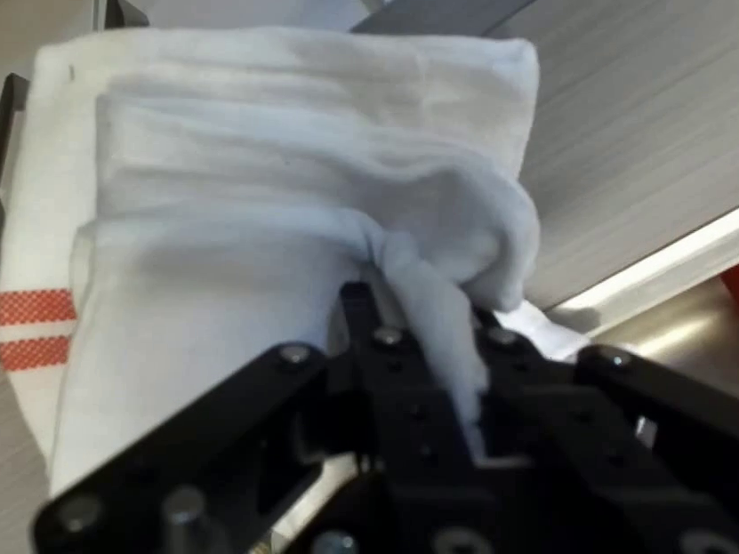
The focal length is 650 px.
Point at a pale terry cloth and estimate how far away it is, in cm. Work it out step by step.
Position in the image: (252, 161)
Endpoints: (2, 262), (532, 258)
Size in pixels = √((532 - 2)² + (262 - 258)²) = 530 px
True size ≈ 13.4 cm
Depth = focal length · true size / size in pixels = 650 · 13.4 / 530 = 16.4 cm
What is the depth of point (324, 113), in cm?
16.0
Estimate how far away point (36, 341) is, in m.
0.173
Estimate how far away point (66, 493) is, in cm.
9.0
